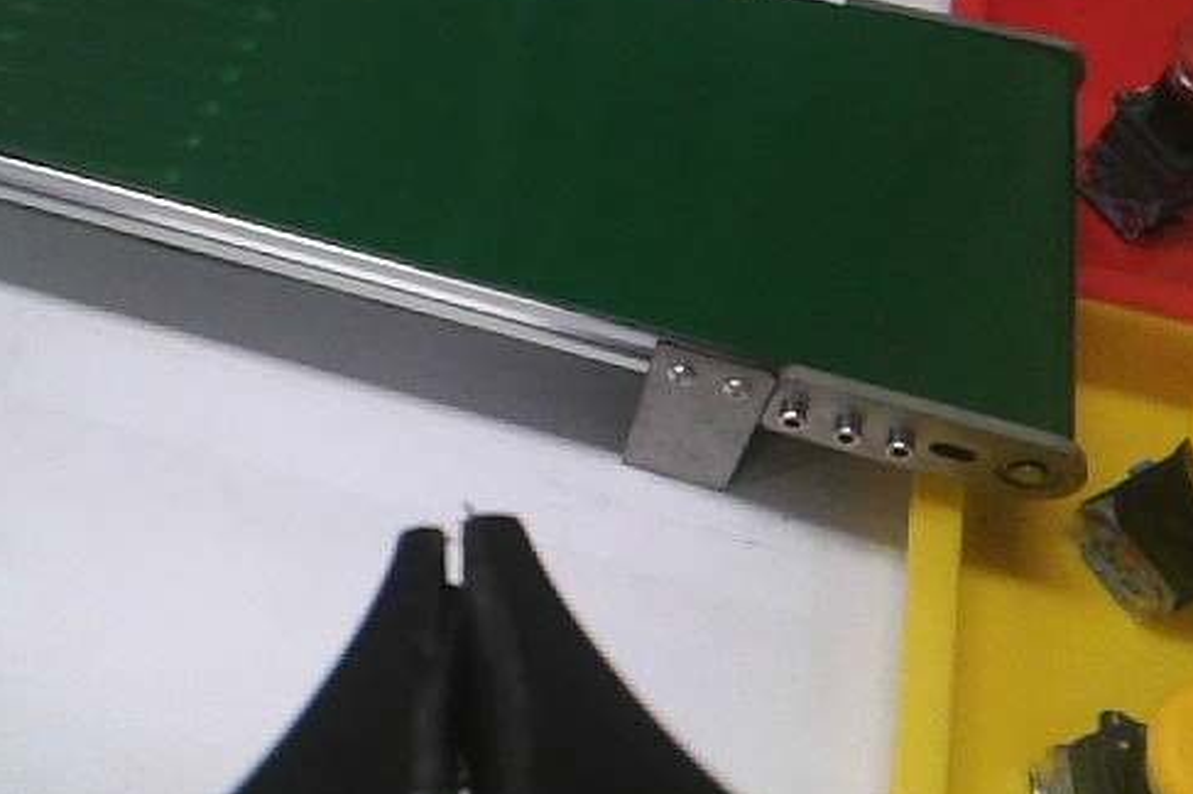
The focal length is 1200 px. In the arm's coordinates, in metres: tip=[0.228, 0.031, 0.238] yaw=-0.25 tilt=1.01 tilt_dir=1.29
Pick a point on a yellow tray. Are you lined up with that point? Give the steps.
Yellow tray: pixel (1022, 648)
Going straight down, the gripper lands: below the image
Error right in the image ≈ 0.169 m
Error up in the image ≈ 0.083 m
Image right, in the arm's axes = (cos(yaw), sin(yaw)) = (cos(-0.25), sin(-0.25)) = (0.969, -0.247)
Image up, in the arm's axes = (-sin(yaw), cos(yaw)) = (0.247, 0.969)
Move = error right * image right + error up * image up = 0.169 * (0.969, -0.247) + 0.083 * (0.247, 0.969) = (0.184, 0.039) m
New position = tip + move = (0.228, 0.031) + (0.184, 0.039) = (0.412, 0.070) m
Length of the move = sqrt(0.184^2 + 0.039^2) = 0.188 m
Lined up (within 0.02 m)? 0.188 >= 0.02, so no
